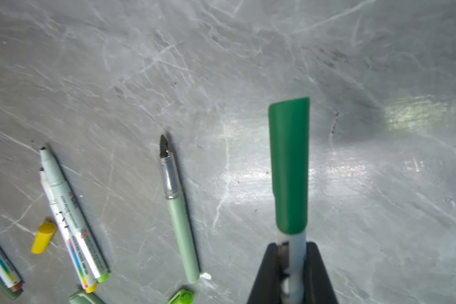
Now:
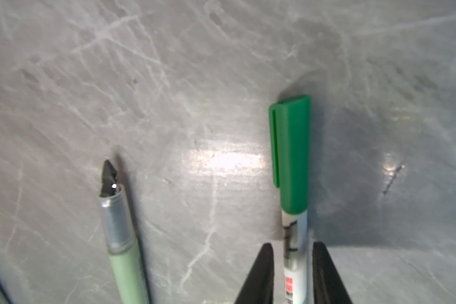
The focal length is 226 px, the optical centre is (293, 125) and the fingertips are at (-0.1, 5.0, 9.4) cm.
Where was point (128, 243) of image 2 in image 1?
[176, 192]
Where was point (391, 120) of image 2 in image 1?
[324, 82]
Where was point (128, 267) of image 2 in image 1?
[177, 209]
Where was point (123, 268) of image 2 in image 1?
[174, 209]
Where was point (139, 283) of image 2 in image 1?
[185, 224]
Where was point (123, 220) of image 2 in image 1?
[172, 176]
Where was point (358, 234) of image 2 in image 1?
[322, 167]
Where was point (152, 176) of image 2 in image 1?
[189, 144]
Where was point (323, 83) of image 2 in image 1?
[279, 65]
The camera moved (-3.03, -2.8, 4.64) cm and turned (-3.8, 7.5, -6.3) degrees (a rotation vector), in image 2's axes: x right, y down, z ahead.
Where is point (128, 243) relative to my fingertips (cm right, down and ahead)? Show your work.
Match in image 1: (176, 192)
Lens distortion: small
With the camera's turn undone = (176, 192) rotated by (3.8, -7.5, 6.3) degrees = (131, 165)
Disparity in y = 165 - 243 = -78 px
Pixels from centre = 165 - 125 = 40 px
Depth = (focal length · move down - pixels from centre · move ahead) / disparity = (226 · (-2.8) - 40 · 4.64) / (-78) = (-632.8 - 185.6) / (-78) = -818.4 / (-78) = 10.5 cm
Right of the camera ≈ -7.7 cm
Down from the camera ≈ 5.1 cm
From the fingertips = (right, down, depth) - fingertips = (-7.7, 5.1, 10.5) - (-0.1, 5.0, 9.4) = (-7.6, 0.1, 1.1) cm
Is that point where the fingertips would close? no
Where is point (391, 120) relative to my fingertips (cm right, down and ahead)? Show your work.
Match in image 1: (324, 82)
Lens distortion: small
With the camera's turn undone = (324, 82) rotated by (3.8, -7.5, 6.3) degrees = (300, 69)
Disparity in x = 300 - 391 = -91 px
Pixels from centre = 300 - 293 = 7 px
Depth = (focal length · move right - pixels from centre · move ahead) / disparity = (226 · (-3.03) - 7 · 4.64) / (-91) = (-684.78 - 32.48) / (-91) = -717.26 / (-91) = 7.9 cm
Right of the camera = (x - centre x) · depth / focal length = (391 - 293) · 7.9 / 226 = 3.4 cm
Down from the camera = (y - centre y) · depth / focal length = (120 - 125) · 7.9 / 226 = -0.2 cm
From the fingertips = (right, down, depth) - fingertips = (3.4, -0.2, 7.9) - (-0.1, 5.0, 9.4) = (3.5, -5.2, -1.5) cm
Is that point where the fingertips would close? no
